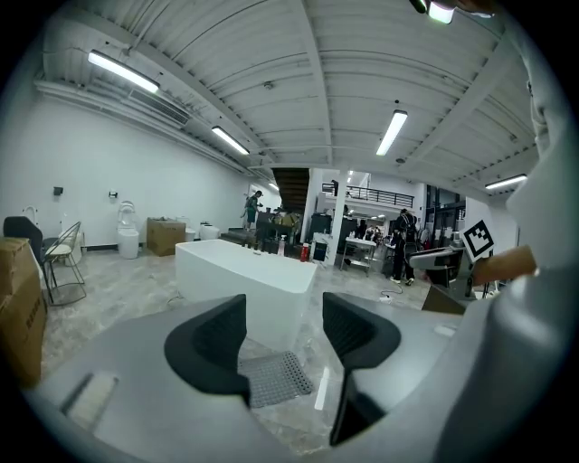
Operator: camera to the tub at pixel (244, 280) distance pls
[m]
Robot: About 0.936 m.
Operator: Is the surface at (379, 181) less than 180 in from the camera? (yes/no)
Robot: No.
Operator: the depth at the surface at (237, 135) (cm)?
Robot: About 284.8 cm.
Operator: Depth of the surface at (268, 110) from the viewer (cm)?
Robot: About 199.4 cm.
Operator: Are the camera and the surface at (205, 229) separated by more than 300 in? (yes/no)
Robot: No.
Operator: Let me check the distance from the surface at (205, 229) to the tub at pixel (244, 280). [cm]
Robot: About 320.9 cm.
